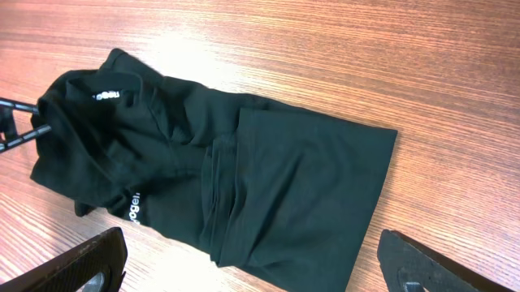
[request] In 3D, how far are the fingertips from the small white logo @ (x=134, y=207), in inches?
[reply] 10.8 in.
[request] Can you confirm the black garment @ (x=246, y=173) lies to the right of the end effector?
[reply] No
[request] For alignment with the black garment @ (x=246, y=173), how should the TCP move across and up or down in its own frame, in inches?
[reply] Left by 0.5 in; down by 3.2 in.
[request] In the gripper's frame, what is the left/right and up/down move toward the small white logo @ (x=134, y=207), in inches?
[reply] Left by 6.0 in; down by 5.2 in.
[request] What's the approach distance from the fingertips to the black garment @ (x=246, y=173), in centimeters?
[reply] Approx. 18.3 cm.
